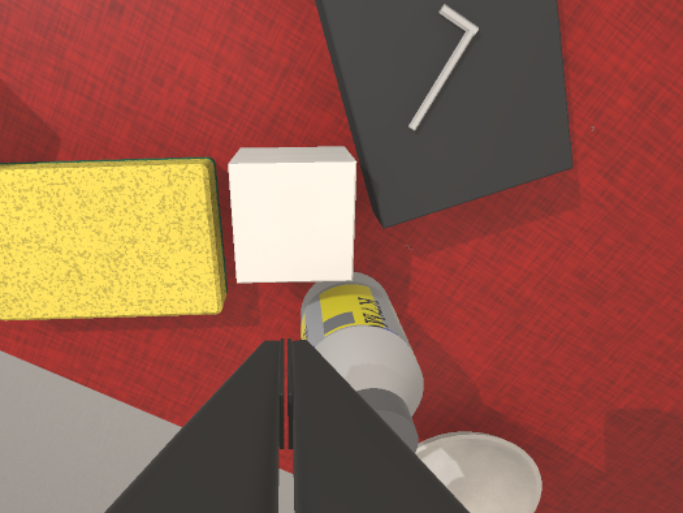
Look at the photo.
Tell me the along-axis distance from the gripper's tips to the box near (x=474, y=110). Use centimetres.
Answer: 8.5 centimetres
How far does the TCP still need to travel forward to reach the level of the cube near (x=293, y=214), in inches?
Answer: 2.8 inches
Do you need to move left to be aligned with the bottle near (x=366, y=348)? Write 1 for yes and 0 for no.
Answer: 0
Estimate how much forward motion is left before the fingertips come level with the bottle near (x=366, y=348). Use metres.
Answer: 0.043 metres
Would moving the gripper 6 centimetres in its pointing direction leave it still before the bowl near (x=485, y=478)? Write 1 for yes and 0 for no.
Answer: 1
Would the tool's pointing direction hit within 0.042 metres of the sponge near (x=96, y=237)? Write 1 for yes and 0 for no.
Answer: 0
